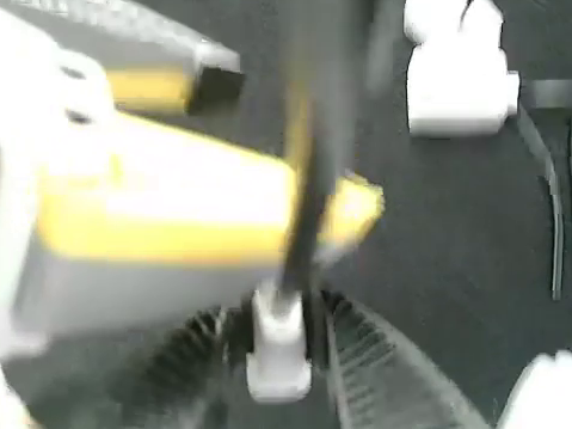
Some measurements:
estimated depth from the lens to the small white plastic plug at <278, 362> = 11.9 centimeters
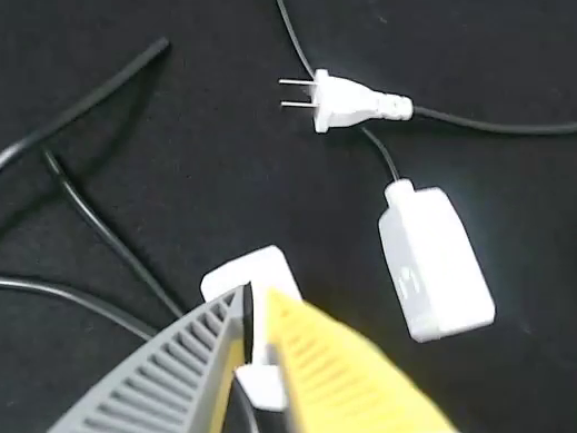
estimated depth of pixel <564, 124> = 21.8 centimeters
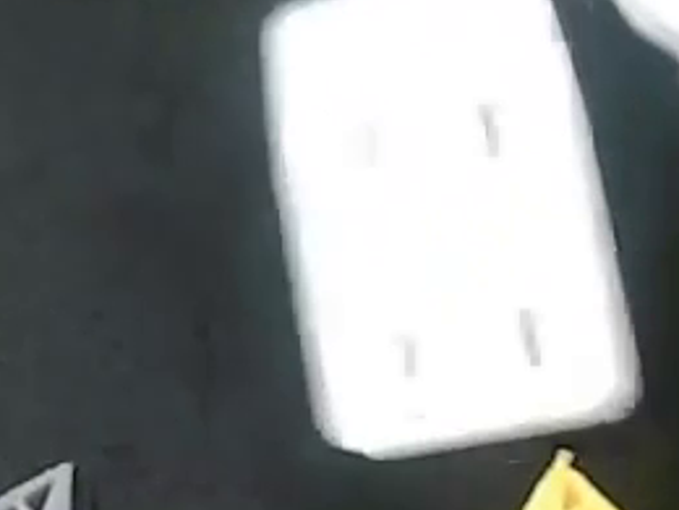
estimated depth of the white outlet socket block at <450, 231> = 12.5 centimeters
